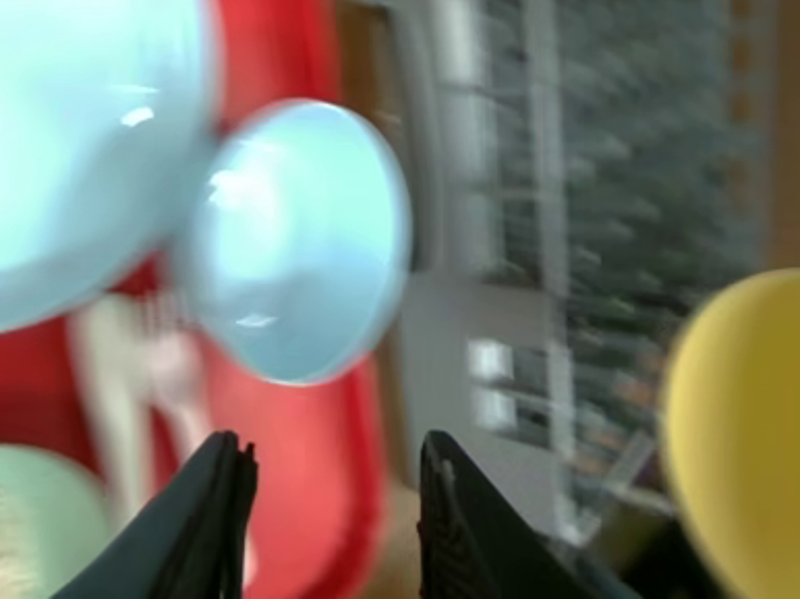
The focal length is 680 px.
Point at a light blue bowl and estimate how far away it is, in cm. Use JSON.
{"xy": [291, 247], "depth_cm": 33.3}
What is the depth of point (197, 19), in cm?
26.0
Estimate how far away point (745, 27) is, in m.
0.65
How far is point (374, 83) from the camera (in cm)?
37.3
